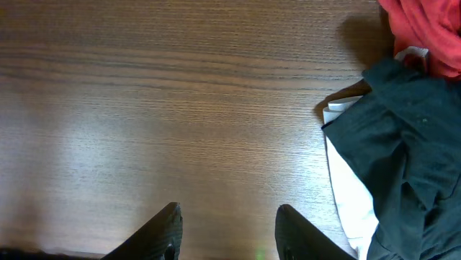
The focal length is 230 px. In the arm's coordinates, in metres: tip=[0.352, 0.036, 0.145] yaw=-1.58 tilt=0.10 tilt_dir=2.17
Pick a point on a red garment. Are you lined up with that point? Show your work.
Red garment: pixel (425, 20)
Where the gripper would land: (241, 91)
Error right in the image ≈ 0.132 m
Error up in the image ≈ 0.067 m
Image right, in the arm's axes = (cos(yaw), sin(yaw)) = (cos(-1.58), sin(-1.58)) = (-0.009, -1.000)
Image up, in the arm's axes = (-sin(yaw), cos(yaw)) = (1.000, -0.009)
Move = error right × image right + error up × image up = 0.132 × (-0.009, -1.000) + 0.067 × (1.000, -0.009) = (0.066, -0.133) m
Target = tip + move = (0.352, 0.036) + (0.066, -0.133) = (0.418, -0.097) m
Distance to move = √(0.066² + (-0.133)²) = 0.148 m
Lined up (within 0.02 m)? 0.148 ≥ 0.02, so no
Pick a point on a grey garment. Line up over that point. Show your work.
Grey garment: pixel (394, 136)
Where the gripper would land: (241, 91)
Error right in the image ≈ 0.144 m
Error up in the image ≈ -0.031 m
Image right, in the arm's axes = (cos(yaw), sin(yaw)) = (cos(-1.58), sin(-1.58)) = (-0.009, -1.000)
Image up, in the arm's axes = (-sin(yaw), cos(yaw)) = (1.000, -0.009)
Move = error right × image right + error up × image up = 0.144 × (-0.009, -1.000) + (-0.031) × (1.000, -0.009) = (-0.032, -0.144) m
Target = tip + move = (0.352, 0.036) + (-0.032, -0.144) = (0.320, -0.108) m
Distance to move = √((-0.032)² + (-0.144)²) = 0.148 m
Lined up before moving (within 0.02 m)? 0.148 ≥ 0.02, so no
